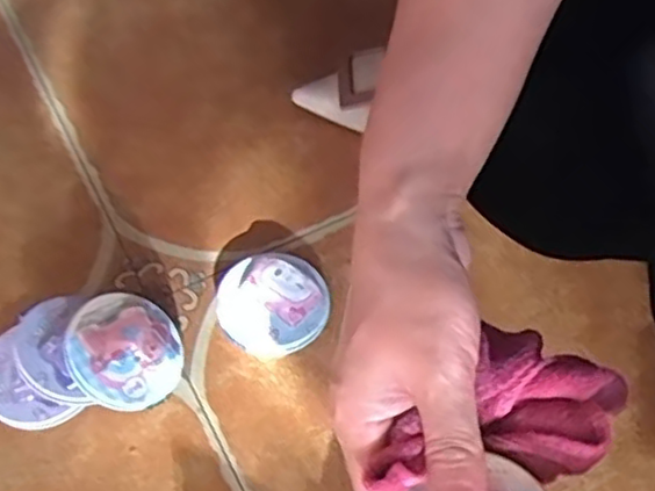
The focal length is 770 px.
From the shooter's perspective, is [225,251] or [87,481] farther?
[225,251]

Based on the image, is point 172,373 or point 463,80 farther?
point 172,373

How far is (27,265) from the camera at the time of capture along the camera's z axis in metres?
0.506

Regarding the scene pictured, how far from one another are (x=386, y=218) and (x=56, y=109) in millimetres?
388

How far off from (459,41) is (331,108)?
0.890 feet

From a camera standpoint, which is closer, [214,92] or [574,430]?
[574,430]

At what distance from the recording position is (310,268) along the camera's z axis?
0.497 meters

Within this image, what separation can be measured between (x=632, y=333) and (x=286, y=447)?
229mm

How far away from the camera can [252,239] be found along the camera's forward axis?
524mm

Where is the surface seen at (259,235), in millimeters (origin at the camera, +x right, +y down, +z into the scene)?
(-47, -7, 526)

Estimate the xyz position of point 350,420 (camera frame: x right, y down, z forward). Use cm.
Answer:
(0.9, 6.9, 29.8)

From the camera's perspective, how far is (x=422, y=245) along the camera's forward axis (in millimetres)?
292

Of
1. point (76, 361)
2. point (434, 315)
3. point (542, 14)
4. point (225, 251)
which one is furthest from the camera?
point (225, 251)

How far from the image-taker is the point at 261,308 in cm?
47.8

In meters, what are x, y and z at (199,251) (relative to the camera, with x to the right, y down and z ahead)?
(-0.087, 0.004, 0.518)

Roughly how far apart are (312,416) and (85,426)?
0.444 feet

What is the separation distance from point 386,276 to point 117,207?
30.8 centimetres

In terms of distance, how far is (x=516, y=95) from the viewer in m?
0.318

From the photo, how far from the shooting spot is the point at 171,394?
1.475 ft

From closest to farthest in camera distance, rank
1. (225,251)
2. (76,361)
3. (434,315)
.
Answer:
(434,315)
(76,361)
(225,251)

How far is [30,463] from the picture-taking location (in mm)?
434

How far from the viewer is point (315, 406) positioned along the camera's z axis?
1.489ft

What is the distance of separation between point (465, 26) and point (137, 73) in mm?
376
